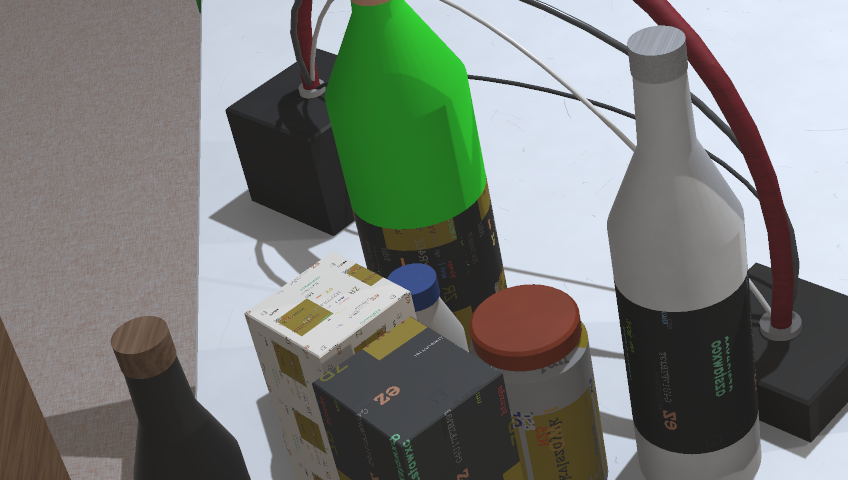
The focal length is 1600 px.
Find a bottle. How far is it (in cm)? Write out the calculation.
Location: (682, 284)
Edge pixels: (611, 259), (746, 249)
Span in the image = √((746 - 611)² + (259 - 249)²) = 135 px
True span ≈ 7.4 cm
Depth = focal length × true span / span in the image = 1600 × 7.4 / 135 = 87.7 cm
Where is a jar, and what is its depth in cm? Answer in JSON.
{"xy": [544, 380], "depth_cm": 90.8}
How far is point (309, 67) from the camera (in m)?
1.245
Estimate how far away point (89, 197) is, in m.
2.725
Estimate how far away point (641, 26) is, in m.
1.437
